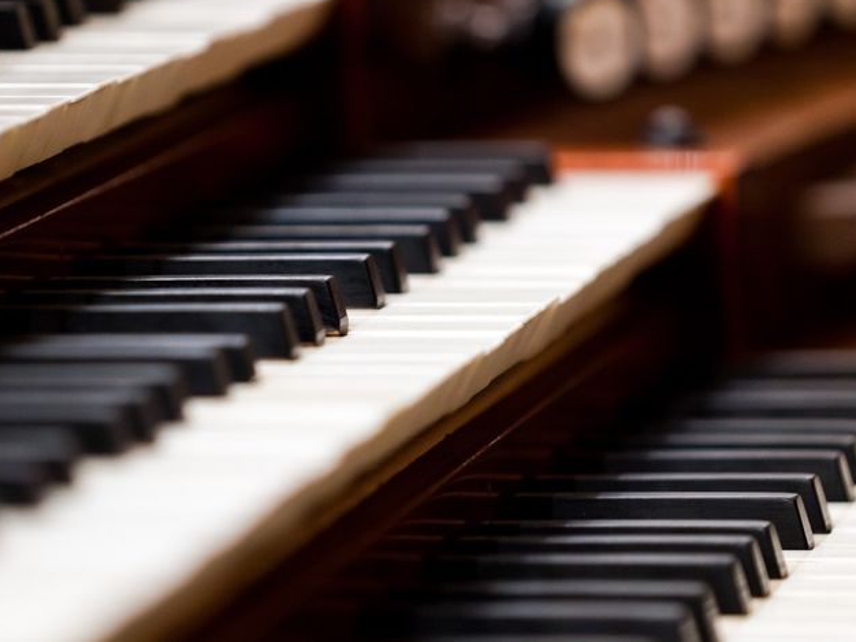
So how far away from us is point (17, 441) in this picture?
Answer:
Depth: 58.0 centimetres.
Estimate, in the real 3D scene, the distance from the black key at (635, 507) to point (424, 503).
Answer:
Close to 5.3 centimetres.
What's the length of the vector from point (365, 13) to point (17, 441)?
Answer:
Best guess: 27.2 centimetres.
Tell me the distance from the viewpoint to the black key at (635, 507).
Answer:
The camera is 69.2 centimetres from the black key at (635, 507).
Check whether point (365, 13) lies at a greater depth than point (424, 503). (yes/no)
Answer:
yes
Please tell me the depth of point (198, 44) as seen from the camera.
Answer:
Approximately 72.5 centimetres.
